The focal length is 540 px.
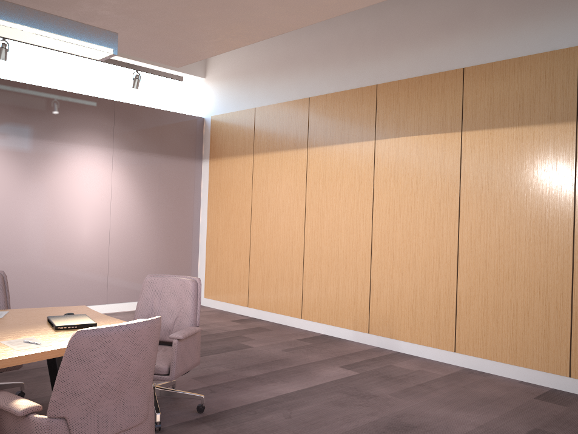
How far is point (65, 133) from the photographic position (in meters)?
7.17

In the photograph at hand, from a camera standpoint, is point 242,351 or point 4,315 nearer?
point 4,315

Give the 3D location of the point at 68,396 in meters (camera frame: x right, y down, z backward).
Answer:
(-0.88, 0.71, -2.13)

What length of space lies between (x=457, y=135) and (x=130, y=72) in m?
5.11

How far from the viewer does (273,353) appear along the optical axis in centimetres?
570

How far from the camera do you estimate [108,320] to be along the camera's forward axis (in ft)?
10.9

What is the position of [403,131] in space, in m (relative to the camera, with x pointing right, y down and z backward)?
(1.28, -0.96, -6.02)

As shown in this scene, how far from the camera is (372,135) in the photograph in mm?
6331

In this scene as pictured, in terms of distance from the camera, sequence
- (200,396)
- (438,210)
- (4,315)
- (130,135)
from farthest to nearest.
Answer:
(130,135), (438,210), (200,396), (4,315)

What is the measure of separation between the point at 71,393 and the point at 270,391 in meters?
2.51

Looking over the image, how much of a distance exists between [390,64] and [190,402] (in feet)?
13.9

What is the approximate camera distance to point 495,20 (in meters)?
5.31

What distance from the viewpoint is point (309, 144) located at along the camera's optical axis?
704 cm

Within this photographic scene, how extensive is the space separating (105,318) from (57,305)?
4.27 m

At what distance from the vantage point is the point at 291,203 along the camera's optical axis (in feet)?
23.8

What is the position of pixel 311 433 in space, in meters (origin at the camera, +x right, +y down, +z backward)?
(0.15, 1.44, -3.60)

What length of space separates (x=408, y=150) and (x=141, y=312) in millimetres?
3418

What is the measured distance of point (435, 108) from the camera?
5748 millimetres

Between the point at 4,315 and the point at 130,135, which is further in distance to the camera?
the point at 130,135

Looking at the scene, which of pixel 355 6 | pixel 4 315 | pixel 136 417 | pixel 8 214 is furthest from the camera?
pixel 8 214

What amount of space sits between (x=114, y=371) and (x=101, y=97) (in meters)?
6.44

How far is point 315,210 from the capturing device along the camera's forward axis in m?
6.93

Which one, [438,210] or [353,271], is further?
[353,271]
